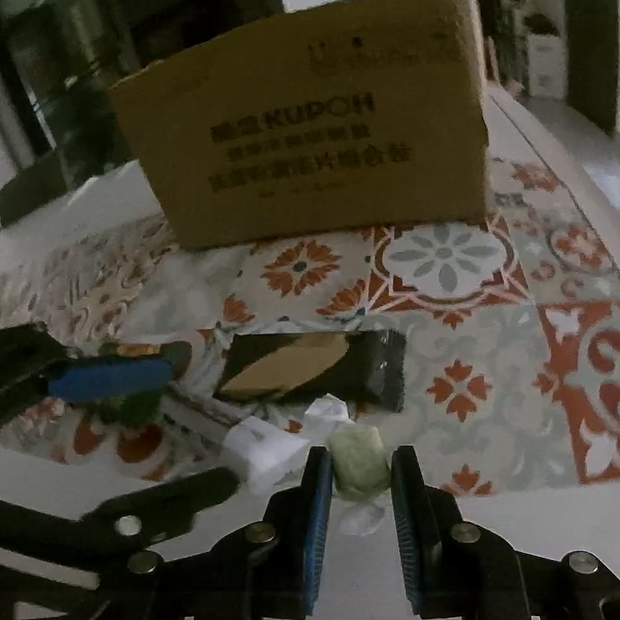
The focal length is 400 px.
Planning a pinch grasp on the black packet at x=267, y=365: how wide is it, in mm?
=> approximately 32 mm
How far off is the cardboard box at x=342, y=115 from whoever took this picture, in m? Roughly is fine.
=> approximately 0.19 m
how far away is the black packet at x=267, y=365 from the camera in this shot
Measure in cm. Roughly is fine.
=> approximately 18 cm
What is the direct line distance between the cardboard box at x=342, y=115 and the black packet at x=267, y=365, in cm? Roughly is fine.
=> approximately 14 cm
